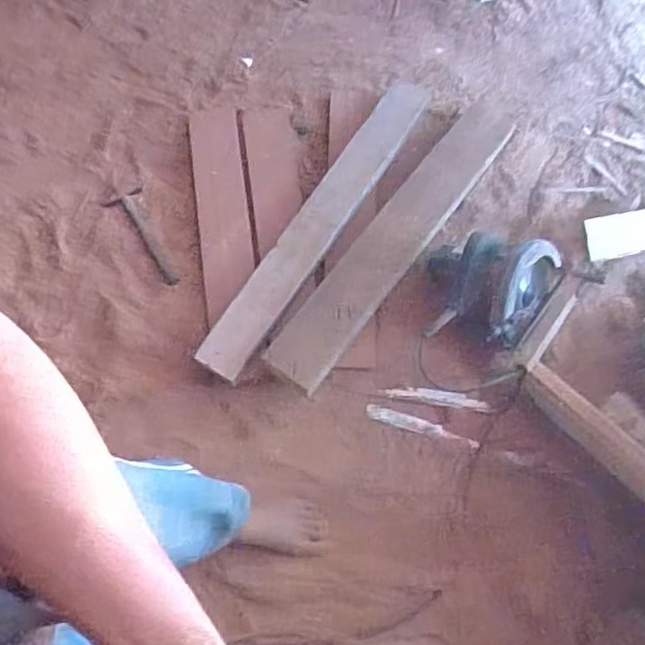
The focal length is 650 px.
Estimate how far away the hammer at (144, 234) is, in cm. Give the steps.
Edges: (111, 198), (179, 281)
Real span parallel to the image plane ≈ 21.5 cm
Span in pixels = √((179 - 111)² + (281 - 198)²) = 107 px
Depth = focal length × real span / span in pixels = 650 × 21.5 / 107 = 130.6 cm
